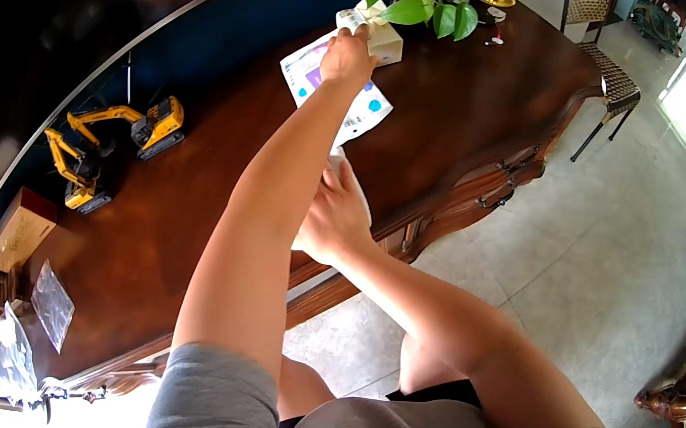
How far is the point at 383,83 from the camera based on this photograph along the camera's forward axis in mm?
503

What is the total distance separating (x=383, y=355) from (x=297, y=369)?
11.15 inches

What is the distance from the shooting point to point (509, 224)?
901 millimetres

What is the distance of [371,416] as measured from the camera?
259 mm

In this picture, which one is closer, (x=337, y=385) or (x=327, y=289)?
(x=327, y=289)

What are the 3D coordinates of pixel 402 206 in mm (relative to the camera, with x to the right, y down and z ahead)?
(87, -10, 442)

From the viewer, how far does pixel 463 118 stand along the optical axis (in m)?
0.530

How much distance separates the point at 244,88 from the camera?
1.829 ft

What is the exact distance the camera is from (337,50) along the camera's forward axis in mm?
405

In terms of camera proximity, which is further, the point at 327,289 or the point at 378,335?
the point at 378,335

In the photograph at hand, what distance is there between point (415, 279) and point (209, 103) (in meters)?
0.519

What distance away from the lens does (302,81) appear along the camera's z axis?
518 mm

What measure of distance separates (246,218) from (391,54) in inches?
17.26

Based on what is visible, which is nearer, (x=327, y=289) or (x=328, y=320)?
(x=327, y=289)

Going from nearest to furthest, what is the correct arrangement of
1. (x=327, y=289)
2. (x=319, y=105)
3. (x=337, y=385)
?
(x=319, y=105) → (x=327, y=289) → (x=337, y=385)

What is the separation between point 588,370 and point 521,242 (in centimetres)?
56.7

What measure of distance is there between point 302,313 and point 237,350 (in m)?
0.621

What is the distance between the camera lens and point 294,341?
0.877 meters

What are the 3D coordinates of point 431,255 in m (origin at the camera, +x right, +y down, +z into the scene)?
(0.281, 0.133, 0.929)

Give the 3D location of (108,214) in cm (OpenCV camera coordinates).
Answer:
(-52.5, 0.5, 53.4)

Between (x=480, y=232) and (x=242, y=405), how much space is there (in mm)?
911

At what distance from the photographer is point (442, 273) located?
35.73 inches

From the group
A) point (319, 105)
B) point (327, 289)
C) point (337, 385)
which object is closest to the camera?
point (319, 105)
